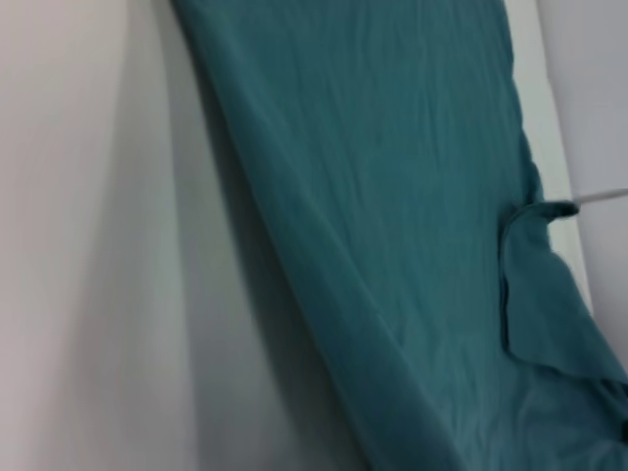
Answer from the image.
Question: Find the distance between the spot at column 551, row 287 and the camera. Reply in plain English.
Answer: From the lens, the spot at column 551, row 287 is about 542 mm away.

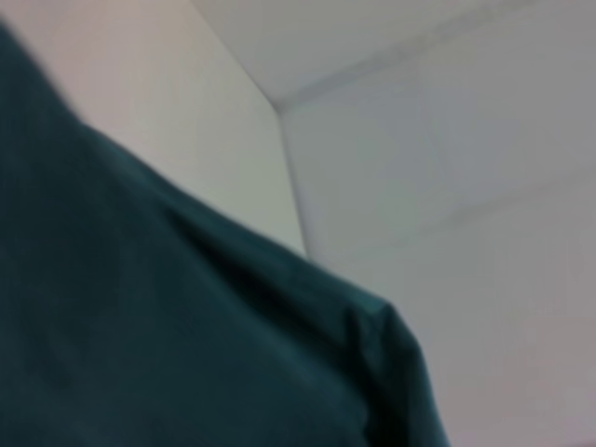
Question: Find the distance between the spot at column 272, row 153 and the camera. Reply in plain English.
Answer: From the lens, the spot at column 272, row 153 is about 1033 mm away.

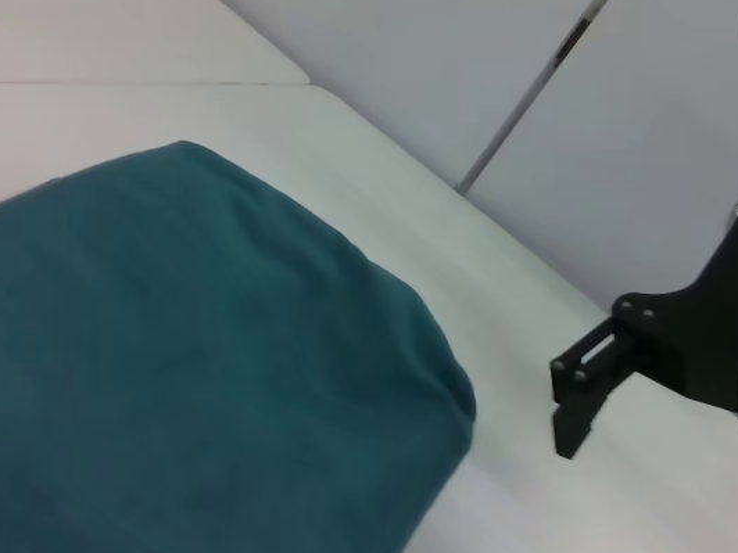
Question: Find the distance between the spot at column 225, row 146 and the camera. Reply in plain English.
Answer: From the lens, the spot at column 225, row 146 is about 621 mm away.

